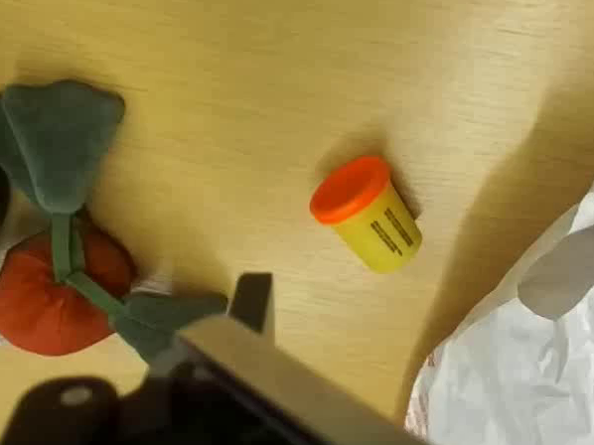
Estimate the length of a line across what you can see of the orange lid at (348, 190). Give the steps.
Physical size: about 5.0 cm
Edges: (316, 219), (382, 160)
Apparent size = sqrt((382 - 316)^2 + (219 - 160)^2) = 89 px
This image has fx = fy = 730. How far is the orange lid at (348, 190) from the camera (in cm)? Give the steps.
Distance = focal length * physical size / apparent size = 730 * 5.0 / 89 = 41.0 cm
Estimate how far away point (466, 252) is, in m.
0.451
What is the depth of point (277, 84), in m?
0.420
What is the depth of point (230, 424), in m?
0.104
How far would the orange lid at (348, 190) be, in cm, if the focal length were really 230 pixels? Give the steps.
Distance = focal length * physical size / apparent size = 230 * 5.0 / 89 = 12.9 cm
